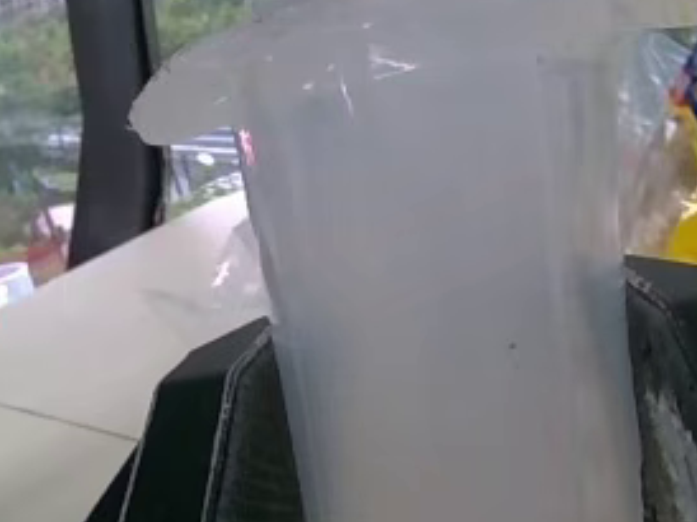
Q1. I'm checking: pixel (225, 360) further than 12 centimeters from the camera? Reply YES or NO.
A1. NO

Q2. Camera-to-pixel (260, 141) range?
A2. ~8.4 centimeters

Q3. How far does the camera sit from pixel (293, 472)?
A3. ~8.8 centimeters

Q4. How much is the distance from pixel (588, 360) to pixel (571, 103)?
A4. ~2.1 centimeters

Q5. What's the straight distance from pixel (293, 472) over to pixel (319, 500)?
A5. ~0.3 centimeters

